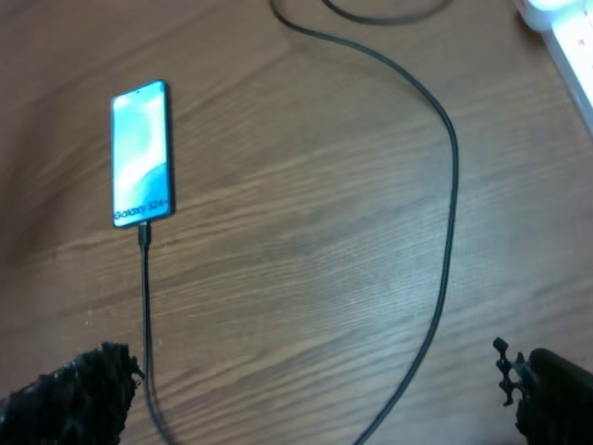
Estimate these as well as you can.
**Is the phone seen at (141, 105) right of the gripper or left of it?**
Should be left.

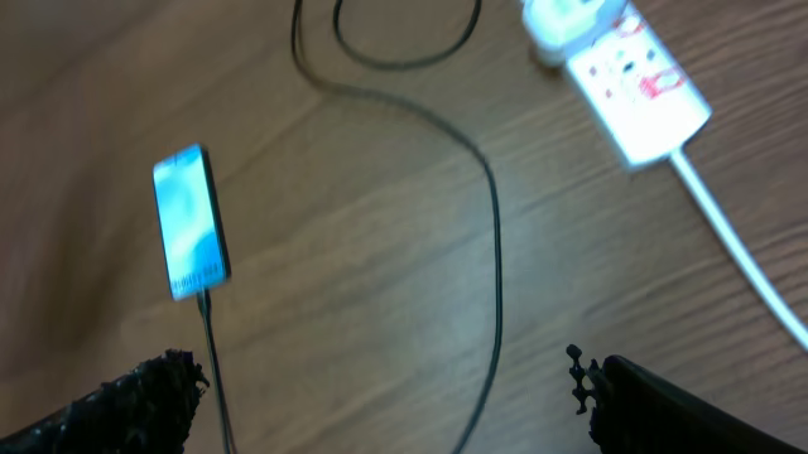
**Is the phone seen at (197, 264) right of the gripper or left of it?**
Should be left.

